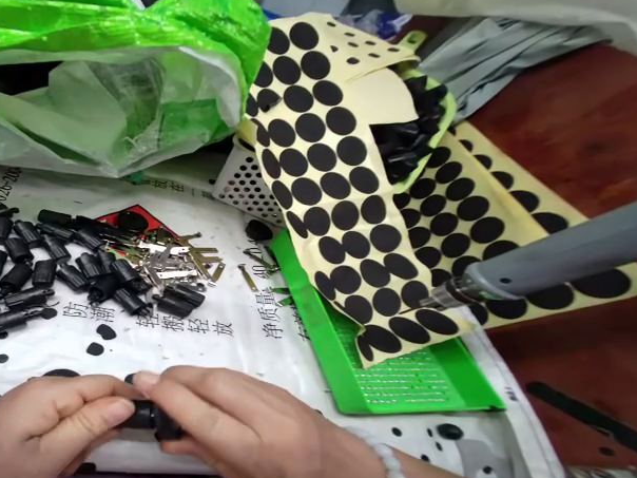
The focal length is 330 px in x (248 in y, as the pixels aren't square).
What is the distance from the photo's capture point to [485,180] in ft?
1.59

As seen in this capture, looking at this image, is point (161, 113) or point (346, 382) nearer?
point (161, 113)

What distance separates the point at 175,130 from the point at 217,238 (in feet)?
0.53

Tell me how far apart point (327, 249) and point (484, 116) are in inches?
12.00

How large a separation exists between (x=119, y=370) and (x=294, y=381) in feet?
0.51

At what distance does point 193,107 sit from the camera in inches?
10.23

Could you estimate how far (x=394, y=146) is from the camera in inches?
18.50

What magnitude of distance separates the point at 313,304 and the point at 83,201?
0.28 m

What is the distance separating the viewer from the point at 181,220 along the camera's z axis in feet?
1.22

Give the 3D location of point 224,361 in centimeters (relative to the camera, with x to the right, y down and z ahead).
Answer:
(-6.7, 13.5, 26.3)

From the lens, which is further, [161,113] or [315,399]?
[315,399]

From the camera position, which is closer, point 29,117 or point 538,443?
point 29,117

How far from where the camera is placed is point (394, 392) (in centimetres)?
34.5

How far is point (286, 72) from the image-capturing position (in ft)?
1.33

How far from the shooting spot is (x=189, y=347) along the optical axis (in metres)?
0.25

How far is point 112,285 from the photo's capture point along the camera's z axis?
0.757ft

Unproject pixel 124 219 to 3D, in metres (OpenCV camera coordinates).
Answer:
(-0.186, -0.035, 0.310)

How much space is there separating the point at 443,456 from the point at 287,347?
0.551 ft

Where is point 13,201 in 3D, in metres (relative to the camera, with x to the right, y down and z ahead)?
(-0.286, -0.063, 0.252)

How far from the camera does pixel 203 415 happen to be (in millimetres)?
131

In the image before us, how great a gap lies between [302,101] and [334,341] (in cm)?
32.0
